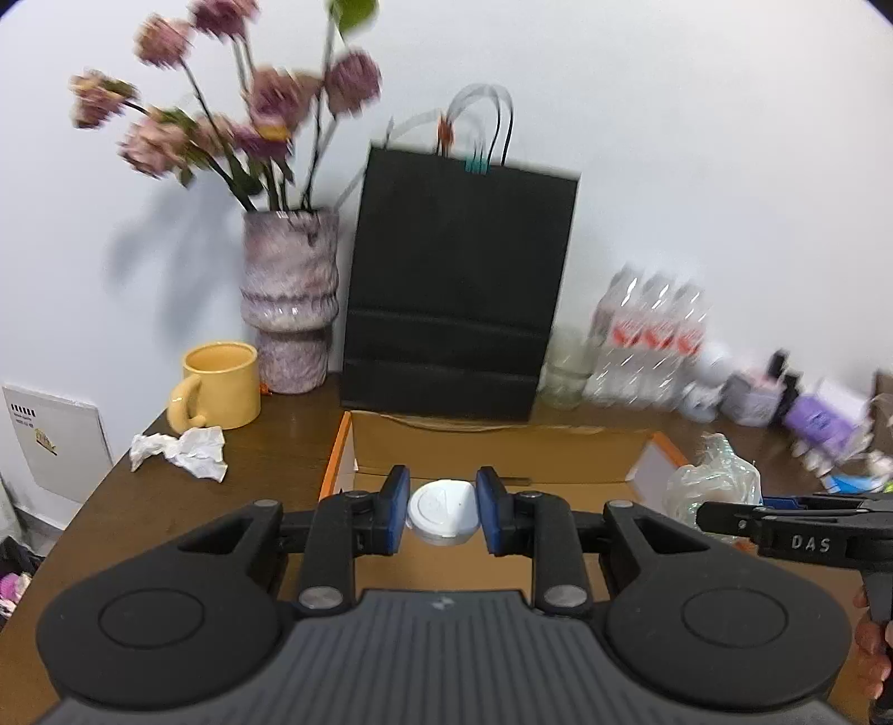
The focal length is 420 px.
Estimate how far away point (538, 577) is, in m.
0.07
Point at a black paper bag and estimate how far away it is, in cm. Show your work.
Position in the image: (458, 290)
Edges: (351, 273), (557, 305)
Size in the image = √((557 − 351)² + (305 − 273)²) = 208 px
Real size ≈ 25.3 cm
Distance from the camera = focal length × real size ÷ size in the image = 420 × 25.3 ÷ 208 = 51.1 cm
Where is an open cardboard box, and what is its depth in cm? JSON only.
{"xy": [502, 440], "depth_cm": 41.1}
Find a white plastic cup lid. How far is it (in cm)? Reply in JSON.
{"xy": [443, 512], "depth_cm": 12.8}
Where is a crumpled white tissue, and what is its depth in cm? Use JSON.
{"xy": [182, 450], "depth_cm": 36.9}
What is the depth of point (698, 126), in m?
0.50
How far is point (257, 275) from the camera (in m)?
0.46
